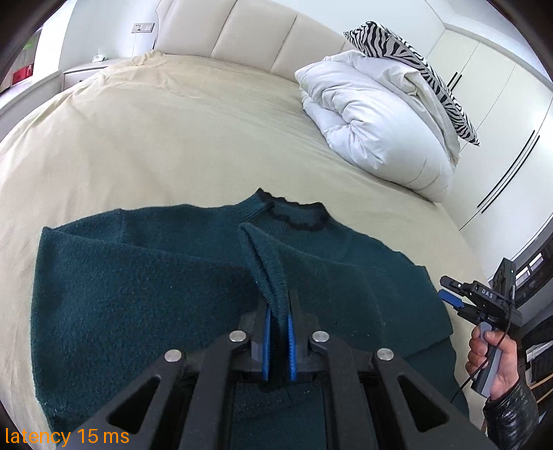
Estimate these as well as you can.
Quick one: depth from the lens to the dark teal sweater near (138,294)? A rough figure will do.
4 inches
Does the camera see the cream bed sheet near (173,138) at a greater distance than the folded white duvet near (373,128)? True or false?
False
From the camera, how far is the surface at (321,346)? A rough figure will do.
3 inches
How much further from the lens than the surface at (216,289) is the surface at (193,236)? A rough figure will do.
1 inch
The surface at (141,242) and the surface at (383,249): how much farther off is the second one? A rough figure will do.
6 inches
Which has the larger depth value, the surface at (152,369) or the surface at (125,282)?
The surface at (125,282)
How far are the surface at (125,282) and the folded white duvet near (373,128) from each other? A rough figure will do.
20 inches
